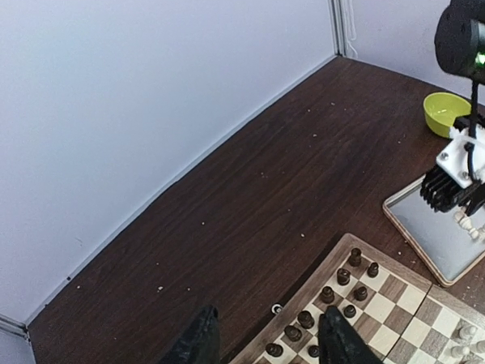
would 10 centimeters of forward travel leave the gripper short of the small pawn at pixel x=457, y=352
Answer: nope
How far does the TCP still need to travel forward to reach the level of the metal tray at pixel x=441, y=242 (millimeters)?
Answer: 213 millimeters
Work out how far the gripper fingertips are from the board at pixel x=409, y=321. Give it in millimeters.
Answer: 278 millimeters
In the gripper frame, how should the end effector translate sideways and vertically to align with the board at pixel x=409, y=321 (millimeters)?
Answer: 173 millimeters to the right; 186 millimeters down
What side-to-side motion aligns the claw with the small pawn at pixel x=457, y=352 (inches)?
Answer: 9.0 inches to the right
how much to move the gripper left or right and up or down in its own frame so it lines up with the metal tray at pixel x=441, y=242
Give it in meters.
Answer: 0.259 meters to the right; 0.144 meters down
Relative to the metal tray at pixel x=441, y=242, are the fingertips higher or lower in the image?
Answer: lower
